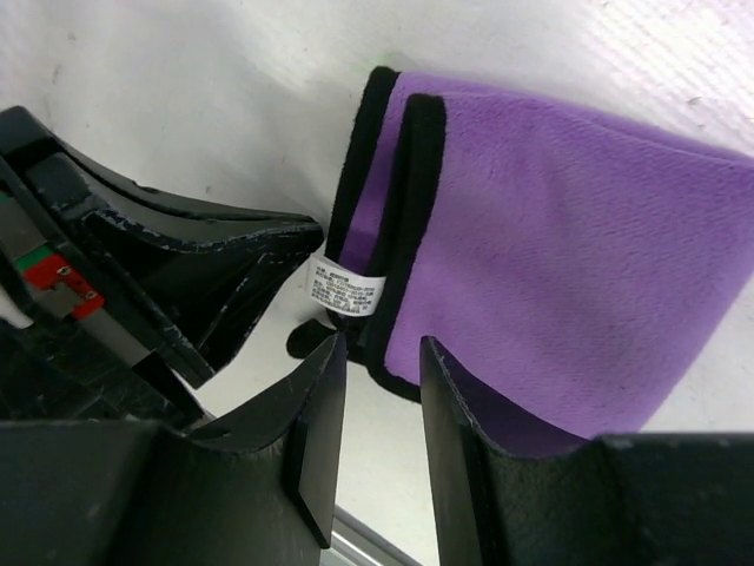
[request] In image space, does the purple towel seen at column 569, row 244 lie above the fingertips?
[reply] Yes.
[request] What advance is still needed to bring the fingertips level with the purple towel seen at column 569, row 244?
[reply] Around 37mm forward.
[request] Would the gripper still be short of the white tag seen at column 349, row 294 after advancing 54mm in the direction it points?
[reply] No
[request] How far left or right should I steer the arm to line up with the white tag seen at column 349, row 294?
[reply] It comes to 14mm to the left.
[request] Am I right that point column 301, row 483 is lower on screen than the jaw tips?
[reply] Yes.
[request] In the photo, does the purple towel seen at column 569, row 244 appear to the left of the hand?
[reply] No
